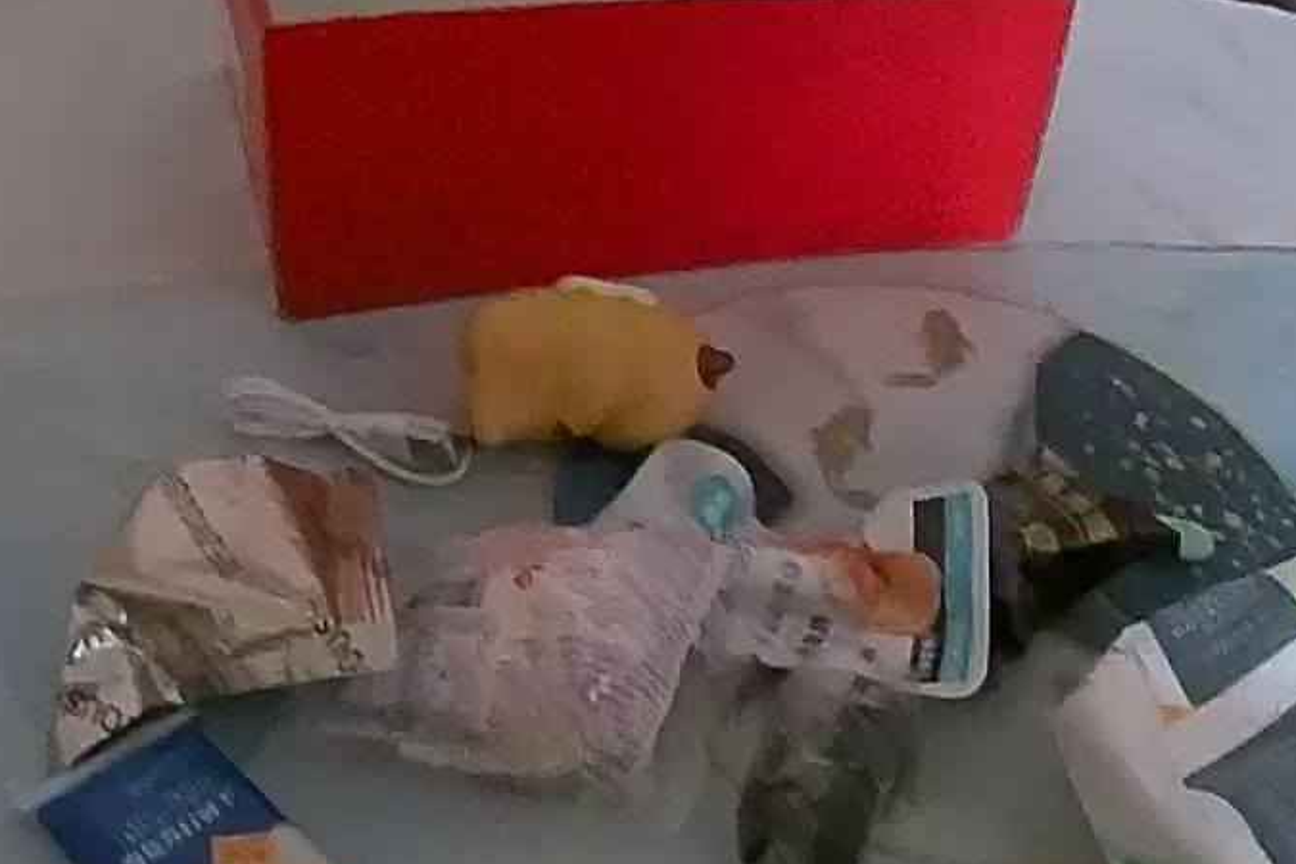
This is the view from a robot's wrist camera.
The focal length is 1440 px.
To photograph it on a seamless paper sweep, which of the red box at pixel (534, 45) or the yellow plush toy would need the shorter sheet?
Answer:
The yellow plush toy
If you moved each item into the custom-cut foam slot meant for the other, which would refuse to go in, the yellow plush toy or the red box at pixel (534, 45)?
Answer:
The red box
